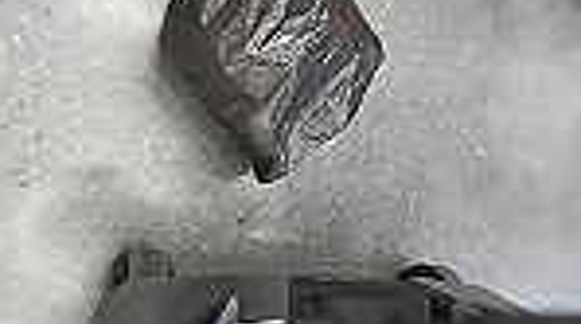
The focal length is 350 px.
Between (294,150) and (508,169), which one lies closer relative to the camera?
(294,150)

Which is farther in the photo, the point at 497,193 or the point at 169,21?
the point at 497,193

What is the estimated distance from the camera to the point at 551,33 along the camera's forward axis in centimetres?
117.4

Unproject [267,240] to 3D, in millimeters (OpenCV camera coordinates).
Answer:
(-43, 144, 657)

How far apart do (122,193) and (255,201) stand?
0.22 m

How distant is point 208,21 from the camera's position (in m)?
0.43

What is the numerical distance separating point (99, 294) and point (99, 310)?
0.481ft

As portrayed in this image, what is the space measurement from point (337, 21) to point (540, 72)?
972mm

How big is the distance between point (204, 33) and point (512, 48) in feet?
3.34

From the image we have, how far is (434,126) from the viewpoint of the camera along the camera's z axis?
0.90m

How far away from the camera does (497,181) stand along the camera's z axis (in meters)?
1.02

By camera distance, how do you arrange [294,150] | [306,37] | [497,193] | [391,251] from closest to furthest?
[306,37] → [294,150] → [391,251] → [497,193]

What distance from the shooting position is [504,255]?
1.04 m

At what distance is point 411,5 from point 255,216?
635 millimetres

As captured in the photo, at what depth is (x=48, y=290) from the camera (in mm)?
515

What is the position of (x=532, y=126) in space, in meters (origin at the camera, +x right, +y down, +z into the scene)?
(0.752, -0.110, 1.110)

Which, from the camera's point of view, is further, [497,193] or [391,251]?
[497,193]

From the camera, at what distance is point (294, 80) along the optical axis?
1.588 ft

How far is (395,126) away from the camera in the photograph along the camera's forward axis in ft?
2.71

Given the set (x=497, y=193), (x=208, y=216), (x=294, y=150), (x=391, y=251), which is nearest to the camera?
(x=294, y=150)

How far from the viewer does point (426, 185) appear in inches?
34.62

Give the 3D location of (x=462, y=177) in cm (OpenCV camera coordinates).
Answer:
(45.5, 4.1, 94.8)

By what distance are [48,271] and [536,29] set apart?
1.42 metres
